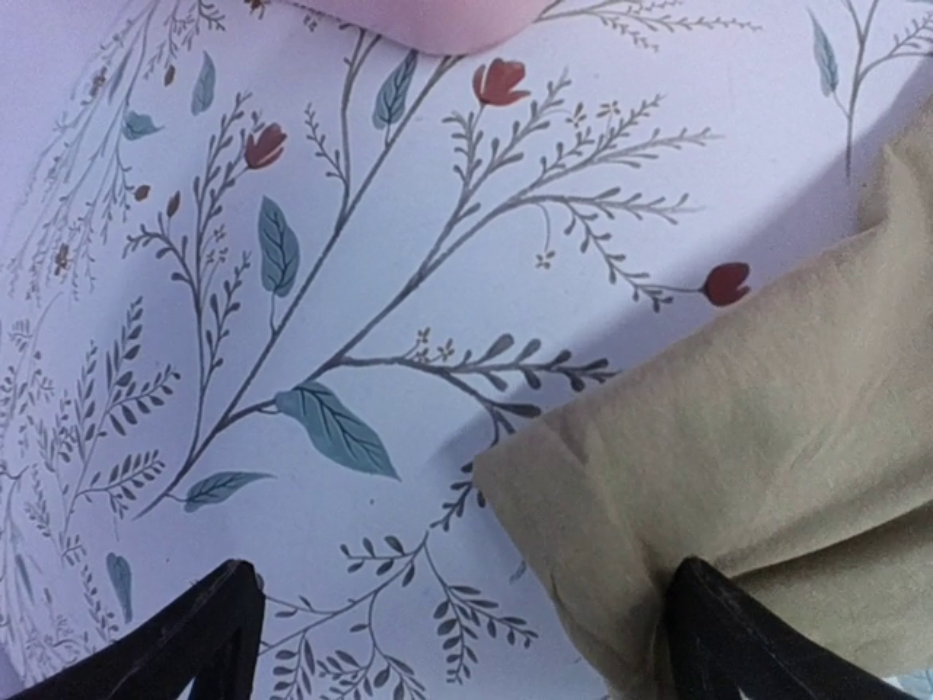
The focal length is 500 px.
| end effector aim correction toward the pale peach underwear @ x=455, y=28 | 0.002 metres left, then 0.110 metres up |
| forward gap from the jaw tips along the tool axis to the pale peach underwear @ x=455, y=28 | 0.061 metres |
